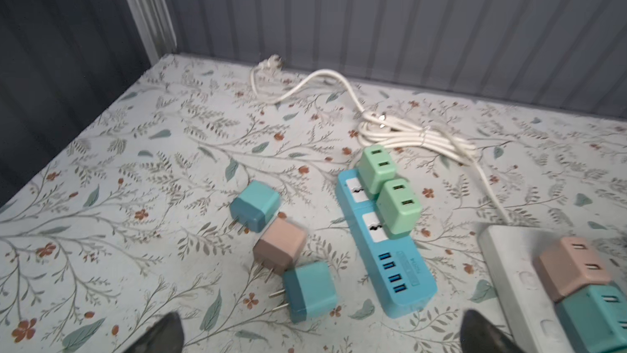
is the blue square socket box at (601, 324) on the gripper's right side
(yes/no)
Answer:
yes
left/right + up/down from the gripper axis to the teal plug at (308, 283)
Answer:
left by 1.0cm, down by 12.1cm
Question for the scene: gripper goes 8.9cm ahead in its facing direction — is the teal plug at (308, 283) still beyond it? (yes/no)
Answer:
yes
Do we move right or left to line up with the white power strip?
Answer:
right
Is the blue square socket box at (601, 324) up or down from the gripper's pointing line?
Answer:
down
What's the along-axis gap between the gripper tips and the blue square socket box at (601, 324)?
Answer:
roughly 7.8cm
